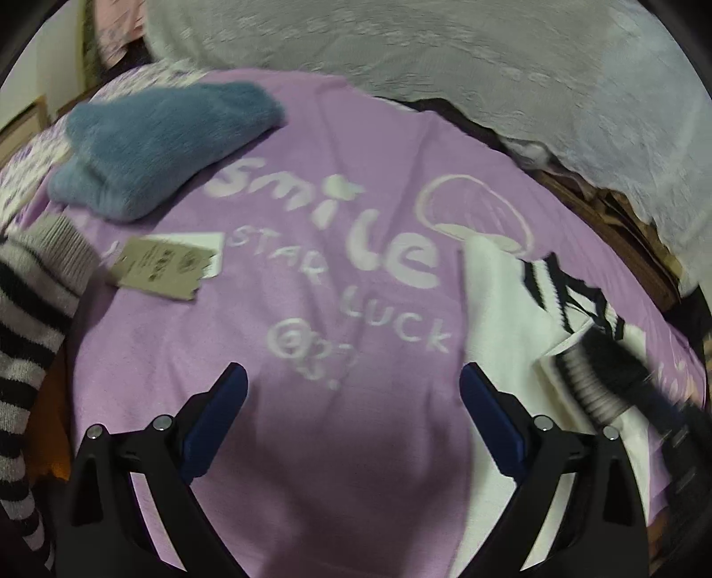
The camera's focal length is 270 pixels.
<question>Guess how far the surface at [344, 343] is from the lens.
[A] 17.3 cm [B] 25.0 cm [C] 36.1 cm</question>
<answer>[A] 17.3 cm</answer>
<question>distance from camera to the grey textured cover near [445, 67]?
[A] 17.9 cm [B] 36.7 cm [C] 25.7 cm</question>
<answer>[B] 36.7 cm</answer>
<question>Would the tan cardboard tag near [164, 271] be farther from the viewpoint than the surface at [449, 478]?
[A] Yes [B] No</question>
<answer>[A] Yes</answer>
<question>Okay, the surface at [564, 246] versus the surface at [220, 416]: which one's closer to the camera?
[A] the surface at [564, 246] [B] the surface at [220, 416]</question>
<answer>[B] the surface at [220, 416]</answer>
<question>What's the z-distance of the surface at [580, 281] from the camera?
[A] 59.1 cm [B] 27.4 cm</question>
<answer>[B] 27.4 cm</answer>
